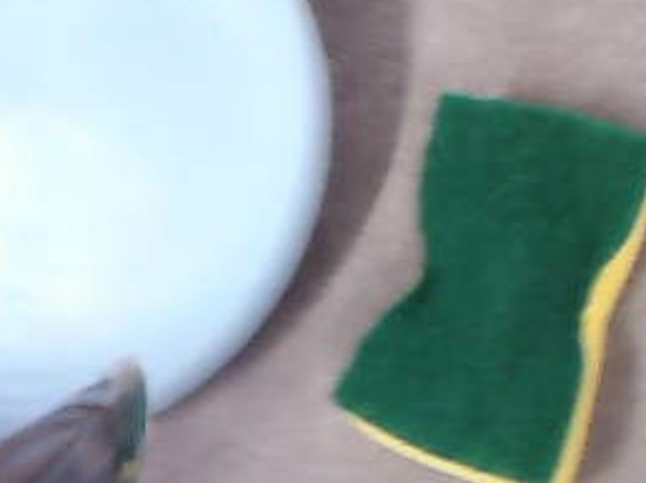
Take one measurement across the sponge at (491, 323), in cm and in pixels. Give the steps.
Physical size ≈ 10.4 cm
Edges: (443, 470), (563, 109)
Size in pixels = sqrt((563 - 443)^2 + (470 - 109)^2) = 380 px
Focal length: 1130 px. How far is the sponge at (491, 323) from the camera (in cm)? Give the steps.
Distance from the camera = focal length * physical size / size in pixels = 1130 * 10.4 / 380 = 30.9 cm
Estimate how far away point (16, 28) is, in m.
0.438
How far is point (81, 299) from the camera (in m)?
0.386
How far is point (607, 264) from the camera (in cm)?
31.0
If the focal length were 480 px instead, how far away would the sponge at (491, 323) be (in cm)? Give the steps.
Distance from the camera = focal length * physical size / size in pixels = 480 * 10.4 / 380 = 13.1 cm
